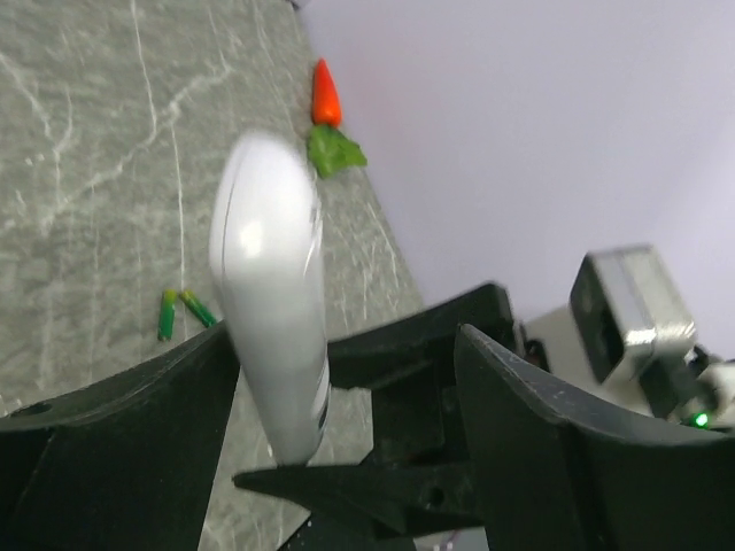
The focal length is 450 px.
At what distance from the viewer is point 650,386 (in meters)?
0.15

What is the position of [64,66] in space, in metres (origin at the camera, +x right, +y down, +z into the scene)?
(-0.262, -0.185, 0.387)

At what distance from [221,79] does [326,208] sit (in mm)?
211

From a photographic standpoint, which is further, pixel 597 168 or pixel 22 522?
pixel 597 168

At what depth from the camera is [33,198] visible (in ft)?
1.07

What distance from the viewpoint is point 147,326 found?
14.20 inches

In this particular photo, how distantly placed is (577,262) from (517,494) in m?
0.67

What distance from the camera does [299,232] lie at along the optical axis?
0.352ft

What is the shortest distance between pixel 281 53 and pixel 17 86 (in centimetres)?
43.5

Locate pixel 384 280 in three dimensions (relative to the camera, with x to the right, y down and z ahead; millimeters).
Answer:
(28, 3, 697)

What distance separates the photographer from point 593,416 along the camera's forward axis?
0.261ft

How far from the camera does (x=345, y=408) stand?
51.5cm

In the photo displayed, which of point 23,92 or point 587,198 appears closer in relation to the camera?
point 23,92

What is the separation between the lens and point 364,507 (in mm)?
190

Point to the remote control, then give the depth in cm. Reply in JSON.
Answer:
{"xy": [271, 310], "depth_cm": 11.3}

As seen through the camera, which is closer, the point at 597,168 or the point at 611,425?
the point at 611,425

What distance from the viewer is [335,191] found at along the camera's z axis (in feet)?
2.23

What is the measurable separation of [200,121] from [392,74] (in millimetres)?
405
